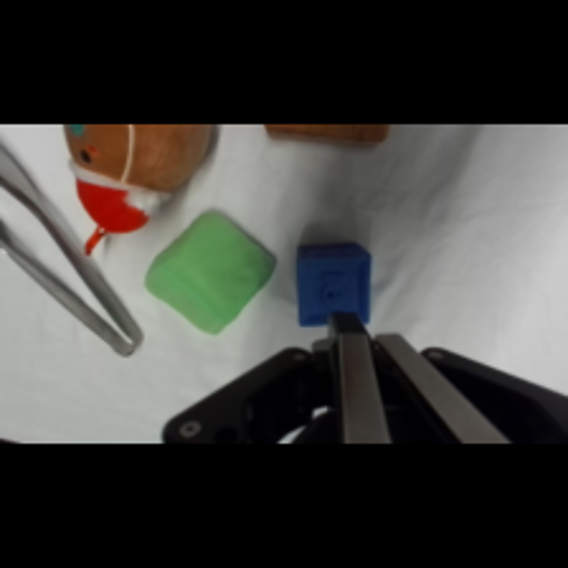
Give me the range from the camera to point (x=39, y=310).

12in.

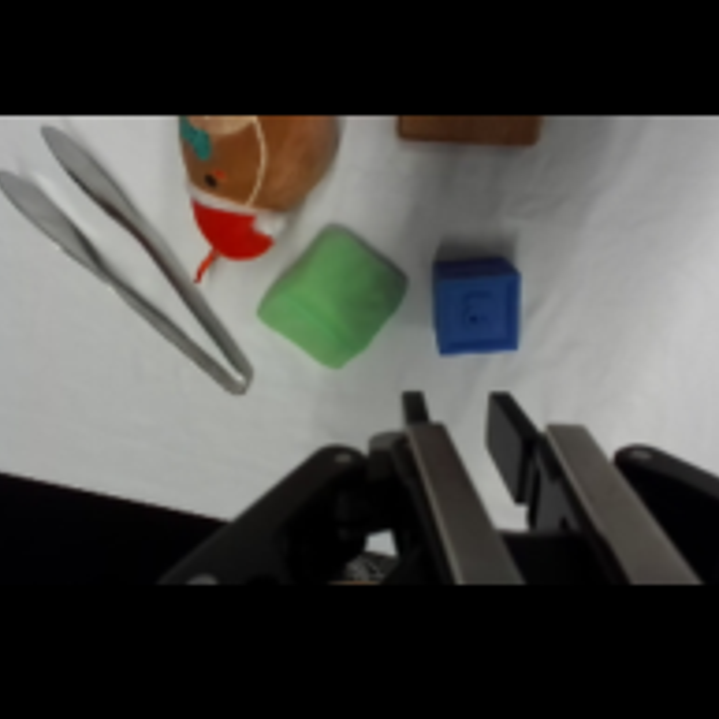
Give me the range from the camera to point (x=199, y=135).

10in.

